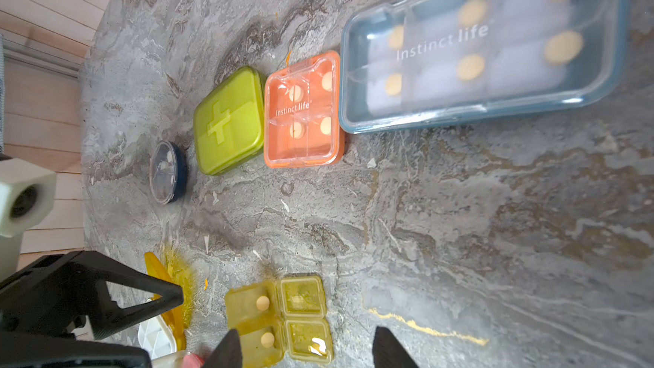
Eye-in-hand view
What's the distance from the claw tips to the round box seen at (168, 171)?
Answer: Around 284 millimeters
